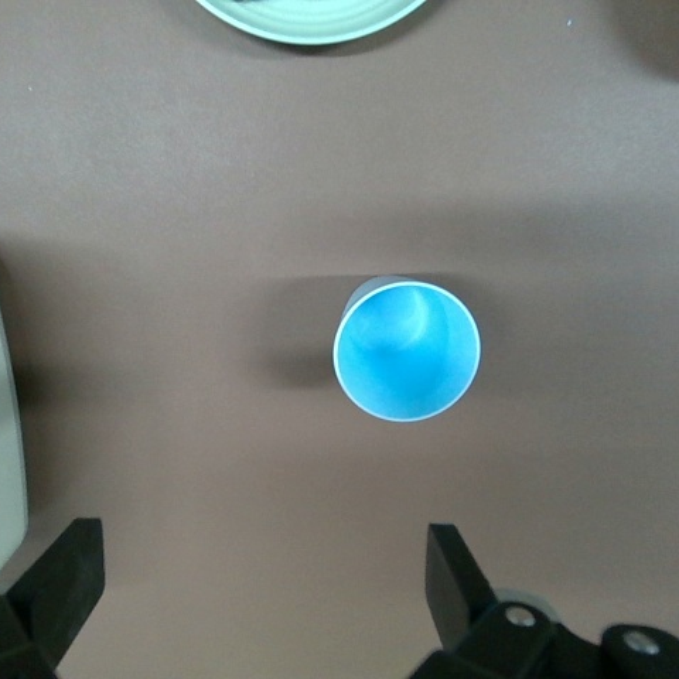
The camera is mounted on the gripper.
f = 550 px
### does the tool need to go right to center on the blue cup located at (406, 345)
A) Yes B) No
A

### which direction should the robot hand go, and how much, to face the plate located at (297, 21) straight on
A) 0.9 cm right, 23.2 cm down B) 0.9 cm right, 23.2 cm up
B

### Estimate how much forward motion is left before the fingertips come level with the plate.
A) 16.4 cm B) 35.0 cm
A

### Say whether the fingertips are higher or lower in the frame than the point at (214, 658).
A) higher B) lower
A

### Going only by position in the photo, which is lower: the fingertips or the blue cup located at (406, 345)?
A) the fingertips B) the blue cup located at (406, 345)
A

